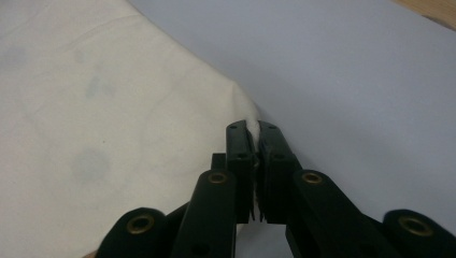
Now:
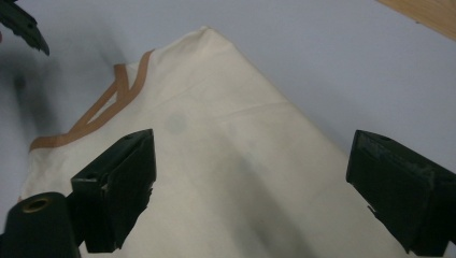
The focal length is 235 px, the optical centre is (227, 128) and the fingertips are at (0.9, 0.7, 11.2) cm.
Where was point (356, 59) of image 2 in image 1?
out of view
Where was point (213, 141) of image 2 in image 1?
[57, 72]
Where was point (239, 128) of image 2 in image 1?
[85, 52]
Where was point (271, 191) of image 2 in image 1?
[115, 110]
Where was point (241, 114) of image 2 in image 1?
[87, 36]
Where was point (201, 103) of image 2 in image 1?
[46, 35]
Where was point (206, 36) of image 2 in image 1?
out of view
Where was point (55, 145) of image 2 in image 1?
out of view
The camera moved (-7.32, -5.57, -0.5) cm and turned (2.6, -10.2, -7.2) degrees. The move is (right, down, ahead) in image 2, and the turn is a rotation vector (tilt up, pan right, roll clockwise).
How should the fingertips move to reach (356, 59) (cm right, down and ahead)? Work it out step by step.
Same point in image 1: out of view, so can't triangulate
Estimated depth ≈ 21.1 cm
Right of the camera ≈ 11.7 cm
Down from the camera ≈ -6.3 cm
Offset = (right, down, depth) - fingertips = (11.7, -6.3, 21.1) - (0.9, 0.7, 11.2) = (10.8, -7.0, 9.9) cm
Between the fingers? no
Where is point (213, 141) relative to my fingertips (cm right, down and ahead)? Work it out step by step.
Same point in image 1: (57, 72)
Lens distortion: small
Without the rotation = (57, 72) rotated by (-2.6, 10.2, 7.2) degrees = (122, 72)
Shift in x = 122 - 213 = -91 px
Pixels from centre = 122 - 227 = -105 px
Depth = (focal length · move right - pixels from centre · move ahead) / shift = (235 · (-7.32) - (-105) · (-0.5)) / (-91) = (-1720.2 - 52.5) / (-91) = -1772.7 / (-91) = 19.5 cm
Right of the camera = (x - centre x) · depth / focal length = (213 - 227) · 19.5 / 235 = -1.2 cm
Down from the camera = (y - centre y) · depth / focal length = (141 - 128) · 19.5 / 235 = 1.1 cm
Offset = (right, down, depth) - fingertips = (-1.2, 1.1, 19.5) - (0.9, 0.7, 11.2) = (-2.1, 0.4, 8.3) cm
Between the fingers? no
